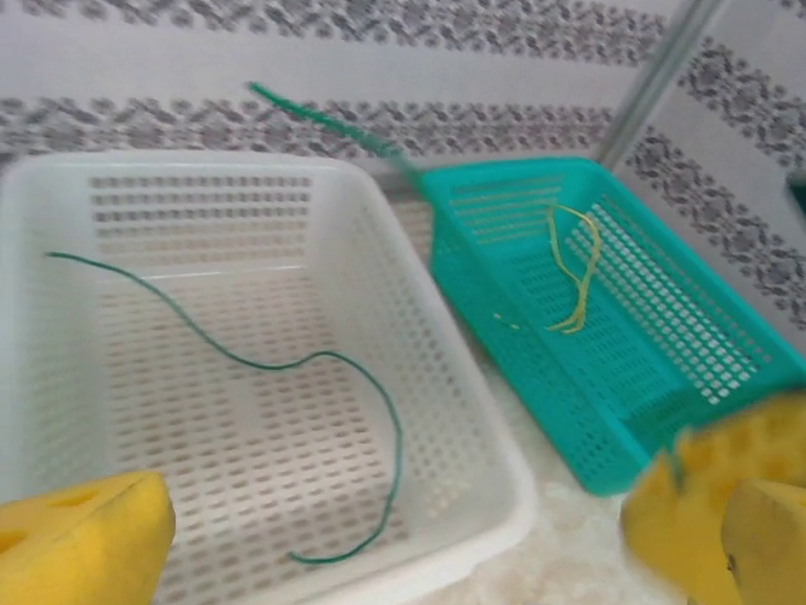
tool tip to the white basket @ (x=186, y=165) along axis ... 14.0 in
the white basket @ (x=186, y=165) lateral position vs fingertips ... 7.9 in left
